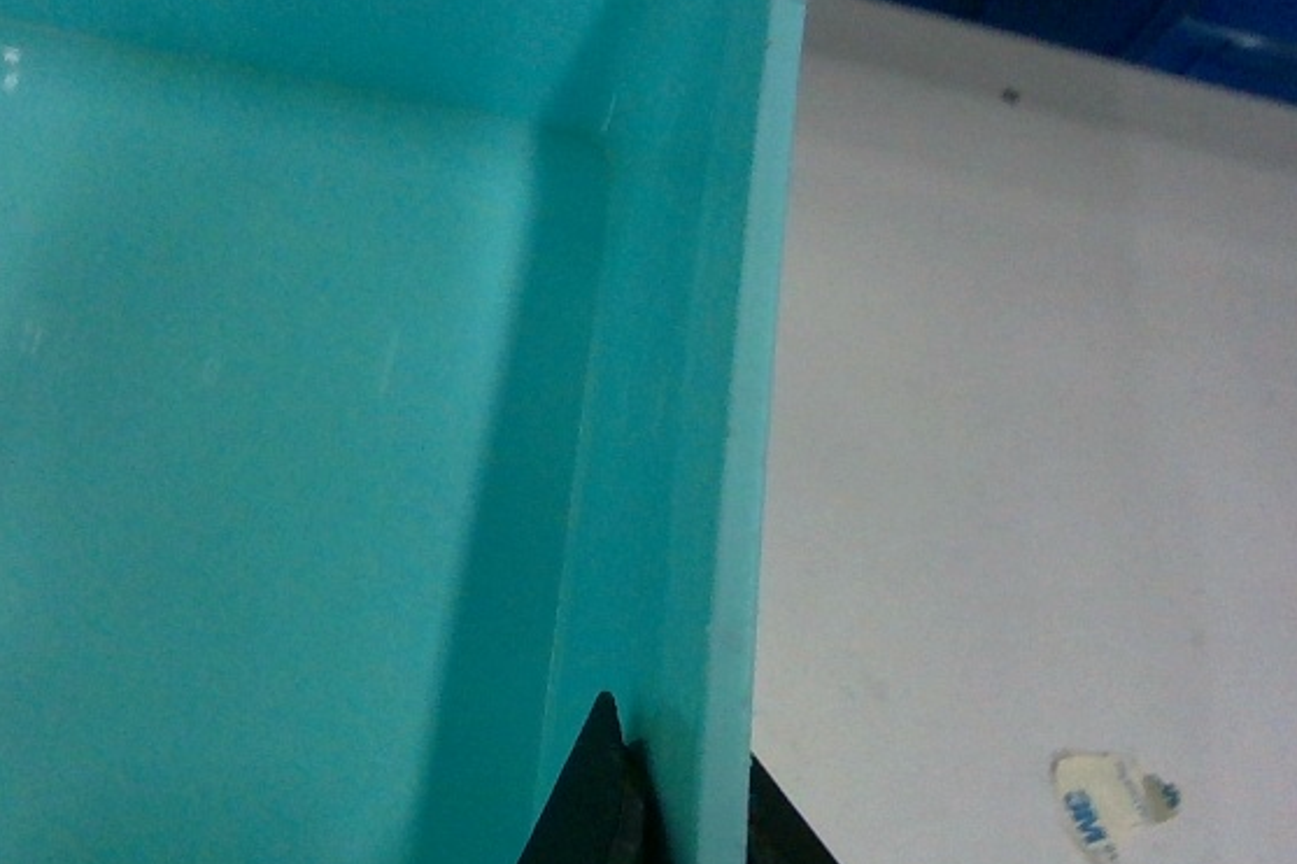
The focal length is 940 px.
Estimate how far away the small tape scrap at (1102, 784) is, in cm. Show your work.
Actual span ≈ 2.3 cm
Edges: (1078, 752), (1135, 828)
Span in pixels = sqrt((1135 - 1078)^2 + (828 - 752)^2) = 95 px
Depth = focal length * actual span / span in pixels = 940 * 2.3 / 95 = 22.8 cm
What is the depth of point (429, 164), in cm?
20.6
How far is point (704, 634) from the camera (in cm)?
8.1
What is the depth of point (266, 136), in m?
0.20
